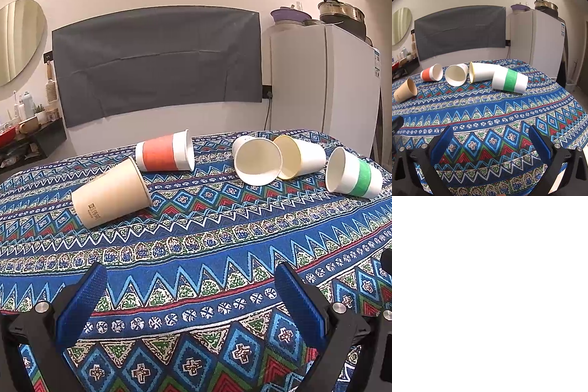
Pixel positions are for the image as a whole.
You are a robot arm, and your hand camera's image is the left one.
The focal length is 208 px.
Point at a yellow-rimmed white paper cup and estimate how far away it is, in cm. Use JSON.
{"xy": [301, 156], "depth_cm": 26.9}
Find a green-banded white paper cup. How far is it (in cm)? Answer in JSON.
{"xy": [354, 176], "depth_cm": 23.1}
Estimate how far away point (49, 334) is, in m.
0.048
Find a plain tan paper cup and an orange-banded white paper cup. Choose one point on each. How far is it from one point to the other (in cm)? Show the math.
Plain tan paper cup: at (111, 197), depth ≈ 21.9 cm
Orange-banded white paper cup: at (165, 151), depth ≈ 31.8 cm
Offset across the image ≈ 9.0 cm
Depth offset = 31.8 - 21.9 = 9.9 cm
Straight-line distance = sqrt(offset across the image^2 + depth offset^2) = sqrt(9.0^2 + 9.9^2) = 13.4 cm
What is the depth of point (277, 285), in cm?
10.7
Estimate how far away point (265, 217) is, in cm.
24.0
